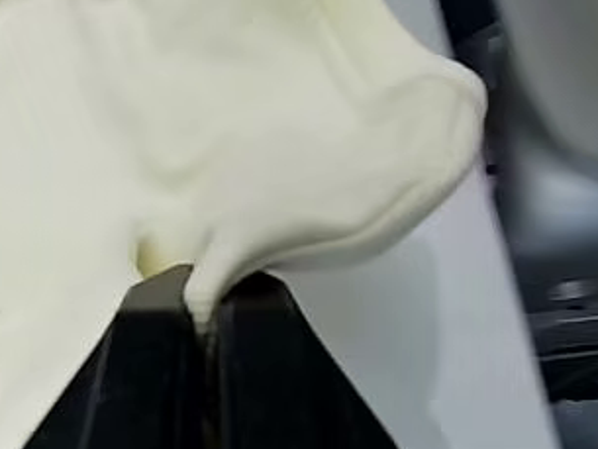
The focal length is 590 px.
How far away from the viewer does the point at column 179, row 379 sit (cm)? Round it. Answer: 6 cm.
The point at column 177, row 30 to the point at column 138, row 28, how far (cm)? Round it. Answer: 2 cm.
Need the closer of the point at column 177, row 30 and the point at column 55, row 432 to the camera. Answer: The point at column 55, row 432.
